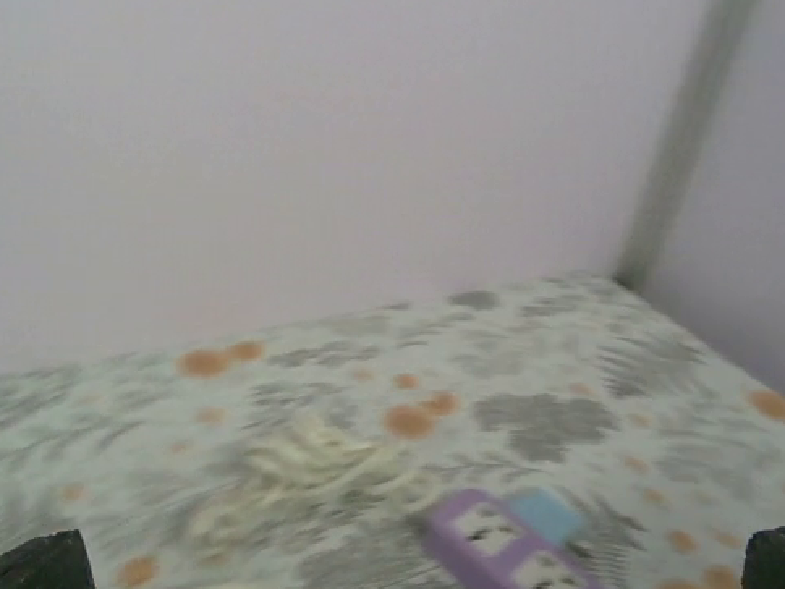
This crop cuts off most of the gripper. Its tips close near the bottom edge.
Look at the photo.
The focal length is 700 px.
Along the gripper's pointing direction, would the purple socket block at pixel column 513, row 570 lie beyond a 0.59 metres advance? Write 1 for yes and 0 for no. 0
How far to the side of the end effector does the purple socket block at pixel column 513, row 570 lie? right: 0.064 metres
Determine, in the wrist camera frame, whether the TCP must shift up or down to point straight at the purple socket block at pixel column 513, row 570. down
